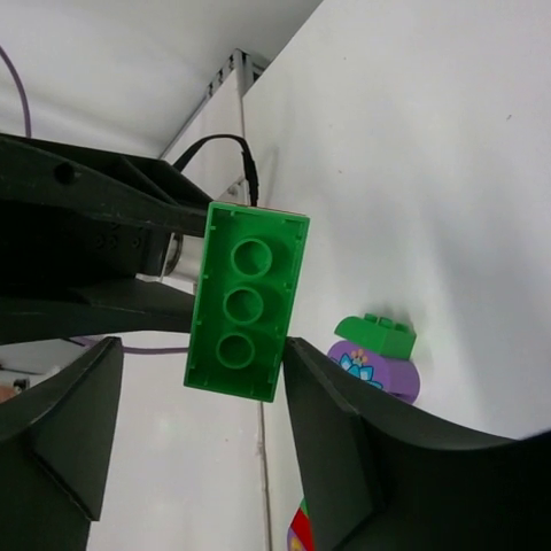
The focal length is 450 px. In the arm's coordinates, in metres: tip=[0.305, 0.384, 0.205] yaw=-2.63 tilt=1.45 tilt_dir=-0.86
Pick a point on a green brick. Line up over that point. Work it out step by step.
Green brick: at (383, 338)
Going straight down, the gripper lands at: (530, 410)
Offset right in the picture ≈ -0.063 m
Offset up in the picture ≈ 0.057 m
Picture right, in the arm's axes = (cos(yaw), sin(yaw)) = (cos(-2.63), sin(-2.63)) = (-0.872, -0.490)
Picture up, in the arm's axes = (-sin(yaw), cos(yaw)) = (0.490, -0.872)
Move = offset right × picture right + offset up × picture up = -0.063 × (-0.872, -0.490) + 0.057 × (0.490, -0.872) = (0.083, -0.019) m
Target = tip + move = (0.305, 0.384) + (0.083, -0.019) = (0.388, 0.365) m
Length of the move = √(0.083² + (-0.019)²) = 0.085 m
Lined up before moving (within 0.02 m)? 0.085 ≥ 0.02, so no
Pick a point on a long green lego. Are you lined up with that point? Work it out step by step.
Long green lego: at (254, 246)
Going straight down, the gripper lands at: (530, 410)
Offset right in the picture ≈ 0.027 m (as if seen from straight overhead; perspective puts the point's pixel left of the landing spot)
Offset up in the picture ≈ 0.025 m
Picture right, in the arm's axes = (cos(yaw), sin(yaw)) = (cos(-2.63), sin(-2.63)) = (-0.872, -0.490)
Picture up, in the arm's axes = (-sin(yaw), cos(yaw)) = (0.490, -0.872)
Move = offset right × picture right + offset up × picture up = 0.027 × (-0.872, -0.490) + 0.025 × (0.490, -0.872) = (-0.011, -0.035) m
Target = tip + move = (0.305, 0.384) + (-0.011, -0.035) = (0.294, 0.349) m
Length of the move = √((-0.011)² + (-0.035)²) = 0.037 m
Lined up (within 0.02 m)? 0.037 ≥ 0.02, so no
